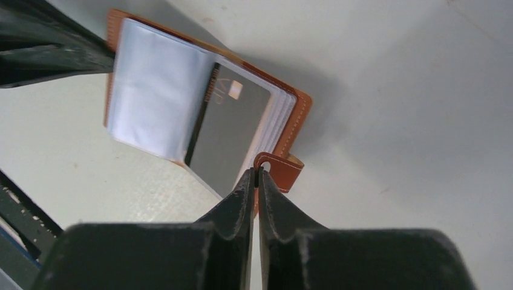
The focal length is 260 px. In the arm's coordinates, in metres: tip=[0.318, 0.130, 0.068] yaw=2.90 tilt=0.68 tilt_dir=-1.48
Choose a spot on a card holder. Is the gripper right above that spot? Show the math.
Card holder: pixel (287, 165)
Going straight down, the gripper lands at: (274, 149)
Offset right in the image ≈ 0.016 m
Offset up in the image ≈ 0.002 m
Image right, in the arm's axes = (cos(yaw), sin(yaw)) = (cos(2.90), sin(2.90)) = (-0.971, 0.239)
Image up, in the arm's axes = (-sin(yaw), cos(yaw)) = (-0.239, -0.971)
Move = offset right × image right + offset up × image up = 0.016 × (-0.971, 0.239) + 0.002 × (-0.239, -0.971) = (-0.016, 0.002) m
Target = tip + move = (0.318, 0.130) + (-0.016, 0.002) = (0.302, 0.132) m
Distance to move = √((-0.016)² + 0.002²) = 0.016 m
Lined up (within 0.02 m)? 0.016 < 0.02, so yes
